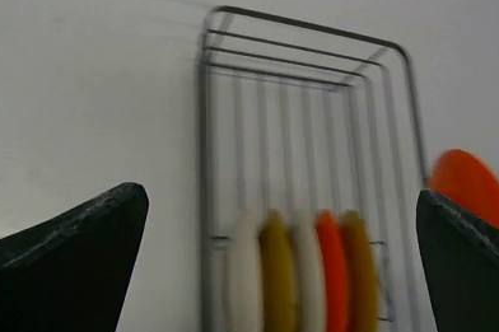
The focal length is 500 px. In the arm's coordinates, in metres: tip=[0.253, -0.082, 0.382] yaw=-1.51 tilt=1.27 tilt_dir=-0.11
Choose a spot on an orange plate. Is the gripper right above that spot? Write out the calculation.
Orange plate: pixel (330, 239)
Where the gripper would land: (99, 277)
Offset right in the picture ≈ 0.173 m
Offset up in the picture ≈ 0.034 m
Picture right, in the arm's axes = (cos(yaw), sin(yaw)) = (cos(-1.51), sin(-1.51)) = (0.061, -0.998)
Picture up, in the arm's axes = (-sin(yaw), cos(yaw)) = (0.998, 0.061)
Move = offset right · picture right + offset up · picture up = 0.173 · (0.061, -0.998) + 0.034 · (0.998, 0.061) = (0.044, -0.171) m
New position = tip + move = (0.253, -0.082) + (0.044, -0.171) = (0.297, -0.253) m
Length of the move = √(0.044² + (-0.171)²) = 0.177 m
Lined up (within 0.02 m)? 0.177 ≥ 0.02, so no
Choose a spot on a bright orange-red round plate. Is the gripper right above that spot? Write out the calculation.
Bright orange-red round plate: pixel (463, 178)
Where the gripper would land: (99, 277)
Offset right in the picture ≈ 0.186 m
Offset up in the picture ≈ 0.056 m
Picture right, in the arm's axes = (cos(yaw), sin(yaw)) = (cos(-1.51), sin(-1.51)) = (0.061, -0.998)
Picture up, in the arm's axes = (-sin(yaw), cos(yaw)) = (0.998, 0.061)
Move = offset right · picture right + offset up · picture up = 0.186 · (0.061, -0.998) + 0.056 · (0.998, 0.061) = (0.067, -0.182) m
New position = tip + move = (0.253, -0.082) + (0.067, -0.182) = (0.320, -0.264) m
Length of the move = √(0.067² + (-0.182)²) = 0.194 m
Lined up (within 0.02 m)? 0.194 ≥ 0.02, so no
